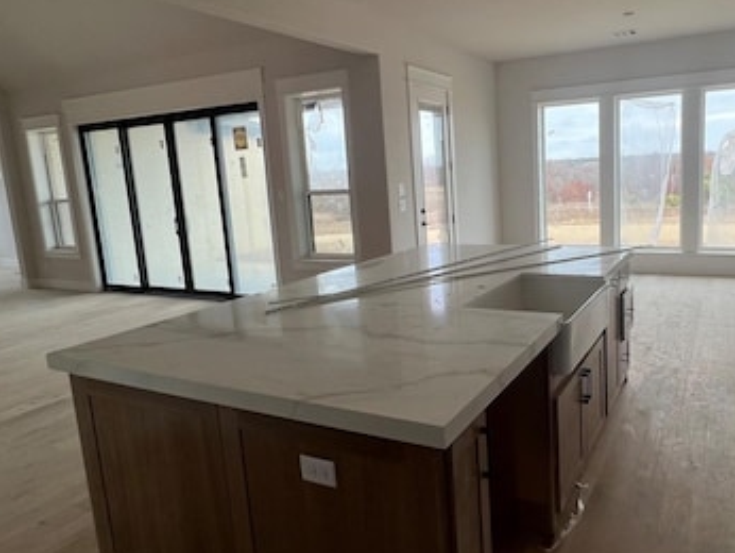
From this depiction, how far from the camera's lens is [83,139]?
7571mm

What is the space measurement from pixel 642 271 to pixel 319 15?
449cm

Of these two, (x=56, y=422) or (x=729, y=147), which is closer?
(x=56, y=422)

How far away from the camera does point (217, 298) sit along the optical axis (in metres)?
6.91

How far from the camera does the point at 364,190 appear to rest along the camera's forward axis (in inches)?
202

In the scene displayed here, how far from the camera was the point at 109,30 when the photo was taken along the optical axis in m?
5.97

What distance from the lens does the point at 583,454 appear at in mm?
2157

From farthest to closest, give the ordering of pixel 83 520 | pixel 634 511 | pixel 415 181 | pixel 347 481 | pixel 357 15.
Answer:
pixel 415 181 > pixel 357 15 > pixel 83 520 > pixel 634 511 > pixel 347 481

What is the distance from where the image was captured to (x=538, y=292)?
8.16ft

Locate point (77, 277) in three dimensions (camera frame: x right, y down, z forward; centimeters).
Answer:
(-369, -1, 807)

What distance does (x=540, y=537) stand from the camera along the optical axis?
1.94 metres

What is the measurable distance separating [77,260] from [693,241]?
782 cm

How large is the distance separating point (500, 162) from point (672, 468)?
17.1ft

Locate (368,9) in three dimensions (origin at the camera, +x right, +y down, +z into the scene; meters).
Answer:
(0.05, -2.24, 4.55)

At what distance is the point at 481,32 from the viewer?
17.2 ft

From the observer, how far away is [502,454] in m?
1.93

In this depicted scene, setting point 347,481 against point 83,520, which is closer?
point 347,481

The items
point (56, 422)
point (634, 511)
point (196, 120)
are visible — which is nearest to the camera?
point (634, 511)

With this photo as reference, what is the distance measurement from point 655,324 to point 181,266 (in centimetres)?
556

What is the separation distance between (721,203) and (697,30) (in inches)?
73.9

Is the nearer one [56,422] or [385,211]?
[56,422]

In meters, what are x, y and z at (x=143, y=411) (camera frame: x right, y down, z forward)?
(-0.61, 0.38, 1.72)

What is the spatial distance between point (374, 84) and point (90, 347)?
364 centimetres
